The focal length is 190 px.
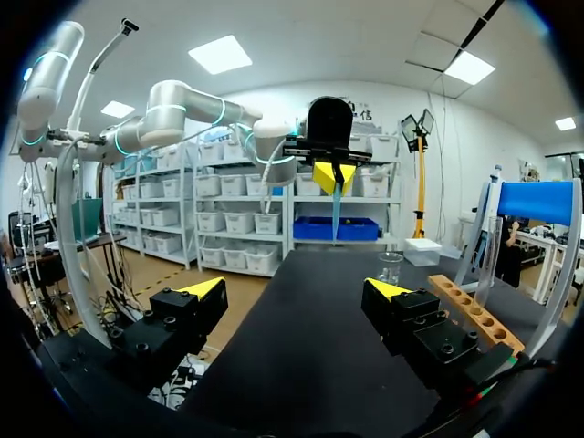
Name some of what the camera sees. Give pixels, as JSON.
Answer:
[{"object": "slim blue pipette", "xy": [336, 214]}]

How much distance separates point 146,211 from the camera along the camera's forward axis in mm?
2335

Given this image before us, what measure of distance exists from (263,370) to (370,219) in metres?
2.35

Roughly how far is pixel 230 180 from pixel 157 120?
1754mm

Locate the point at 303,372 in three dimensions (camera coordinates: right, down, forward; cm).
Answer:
(1.0, 20.7, 18.6)

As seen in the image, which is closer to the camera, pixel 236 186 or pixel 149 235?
pixel 236 186

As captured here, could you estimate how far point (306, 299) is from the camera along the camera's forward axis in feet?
1.28

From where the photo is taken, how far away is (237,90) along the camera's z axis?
8.079 ft

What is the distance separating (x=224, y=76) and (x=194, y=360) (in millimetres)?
3048

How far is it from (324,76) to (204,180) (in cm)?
207.7

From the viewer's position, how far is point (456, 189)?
6.624 feet

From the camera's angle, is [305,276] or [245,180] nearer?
[305,276]

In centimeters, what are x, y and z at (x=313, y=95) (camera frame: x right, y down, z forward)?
(24.1, -161.5, 228.3)

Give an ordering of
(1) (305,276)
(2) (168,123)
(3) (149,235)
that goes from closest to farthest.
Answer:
(2) (168,123), (1) (305,276), (3) (149,235)

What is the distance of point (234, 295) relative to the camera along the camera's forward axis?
172.0 cm

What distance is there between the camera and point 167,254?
235.3 centimetres

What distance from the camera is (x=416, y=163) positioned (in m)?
2.10

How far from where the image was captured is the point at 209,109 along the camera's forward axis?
47.0 centimetres
